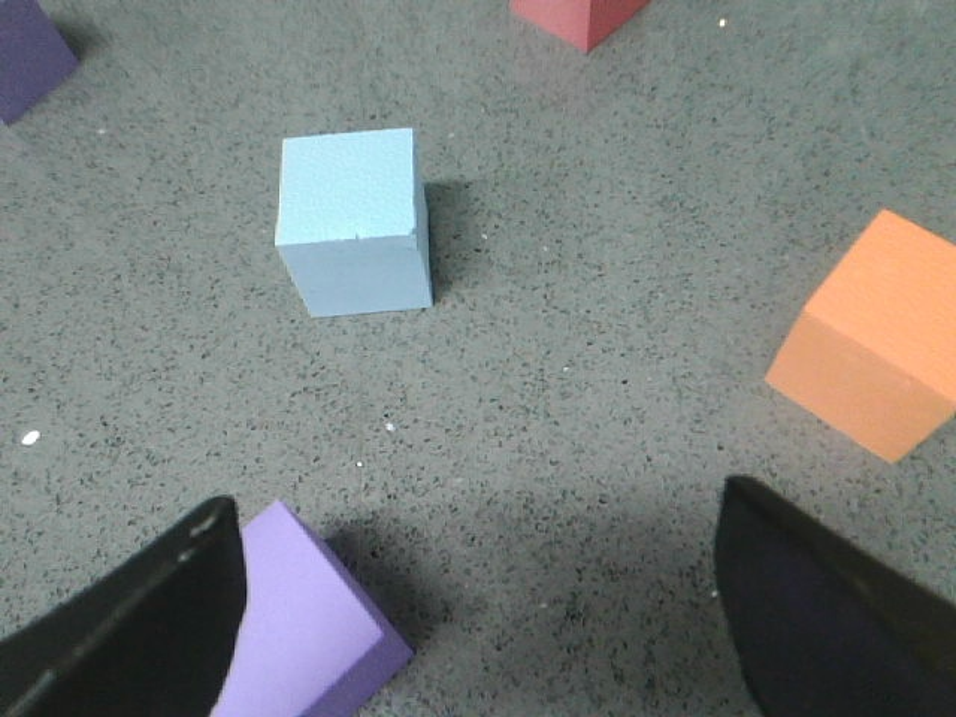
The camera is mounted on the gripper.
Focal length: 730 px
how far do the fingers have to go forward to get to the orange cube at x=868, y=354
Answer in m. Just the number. 0.150
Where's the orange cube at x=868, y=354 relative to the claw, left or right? right
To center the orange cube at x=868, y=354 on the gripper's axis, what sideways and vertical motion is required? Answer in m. 0.137 to the right; 0.027 down
